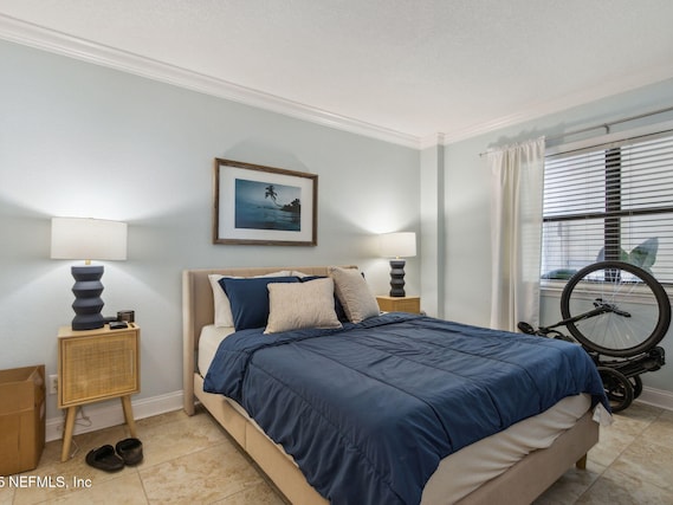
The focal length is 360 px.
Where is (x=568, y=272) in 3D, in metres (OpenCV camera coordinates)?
(2.18, 0.19, 3.39)

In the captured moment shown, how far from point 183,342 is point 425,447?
7.26 ft

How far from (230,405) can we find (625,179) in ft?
11.7

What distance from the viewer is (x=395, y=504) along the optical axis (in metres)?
1.04

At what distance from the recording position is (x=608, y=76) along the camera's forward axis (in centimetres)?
292

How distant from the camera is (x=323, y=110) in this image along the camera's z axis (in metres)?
3.59

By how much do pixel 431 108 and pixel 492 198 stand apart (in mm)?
1129

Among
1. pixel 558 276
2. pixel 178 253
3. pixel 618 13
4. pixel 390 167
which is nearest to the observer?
pixel 618 13

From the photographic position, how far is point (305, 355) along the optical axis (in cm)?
187

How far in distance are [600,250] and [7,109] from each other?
15.0 ft

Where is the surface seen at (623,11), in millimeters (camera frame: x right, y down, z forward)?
(1706, -1433, 2134)

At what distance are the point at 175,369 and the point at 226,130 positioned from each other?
6.53 feet

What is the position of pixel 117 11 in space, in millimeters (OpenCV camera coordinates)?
(-1300, -1434, 2161)

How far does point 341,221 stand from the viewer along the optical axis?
3838 millimetres

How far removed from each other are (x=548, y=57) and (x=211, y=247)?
117 inches

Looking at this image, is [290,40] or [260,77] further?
[260,77]

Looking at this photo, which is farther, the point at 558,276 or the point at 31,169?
the point at 558,276

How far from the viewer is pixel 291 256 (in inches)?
137

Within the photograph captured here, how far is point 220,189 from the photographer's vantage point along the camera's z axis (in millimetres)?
3037

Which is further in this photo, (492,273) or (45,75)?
(492,273)

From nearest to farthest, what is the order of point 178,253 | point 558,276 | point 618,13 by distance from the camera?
point 618,13 < point 178,253 < point 558,276

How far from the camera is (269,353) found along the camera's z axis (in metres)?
1.93

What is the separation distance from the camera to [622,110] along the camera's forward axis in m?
3.01
